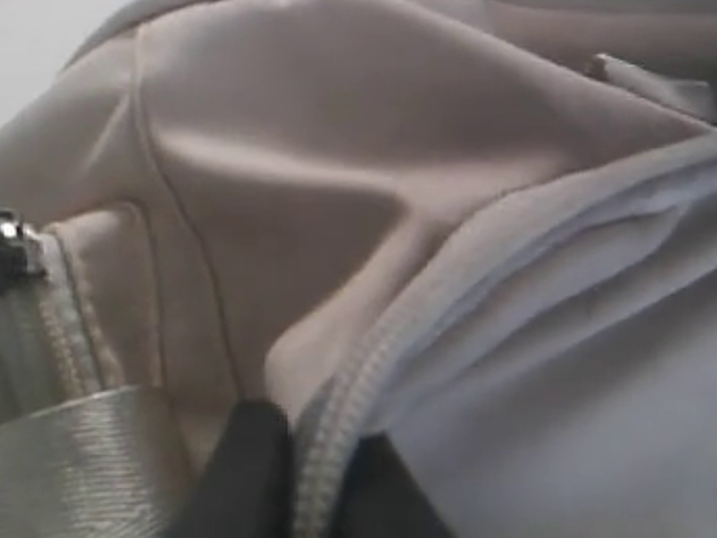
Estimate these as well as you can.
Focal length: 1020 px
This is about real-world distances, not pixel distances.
> what is distance between pixel 315,532 and pixel 284,438
Use a full sentence.
The distance from pixel 315,532 to pixel 284,438 is 0.013 m.
> Determine the distance from pixel 328,486 to pixel 438,536. Tell me briefly.
Straight-line distance, pixel 328,486 to pixel 438,536: 0.013 m.
> How far away from the viewer does pixel 284,438 sit? Use a full sentence.
The z-distance from the camera to pixel 284,438 is 0.107 m.
> Estimate depth: pixel 328,486. Use a full sentence.
Pixel 328,486 has a depth from the camera of 0.098 m.
